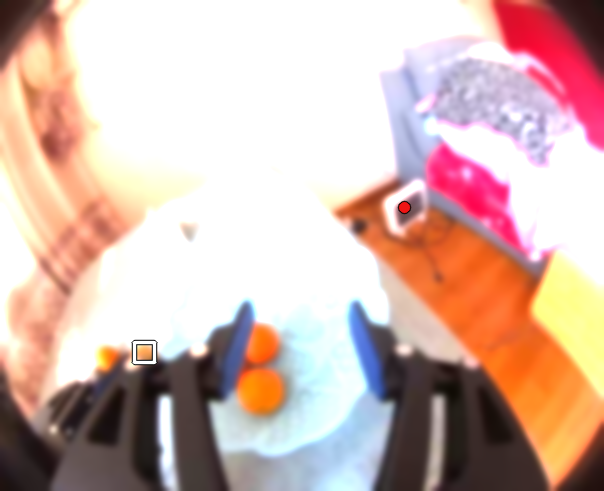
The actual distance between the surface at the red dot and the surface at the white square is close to 1.27 m.
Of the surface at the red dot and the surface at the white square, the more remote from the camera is the surface at the red dot.
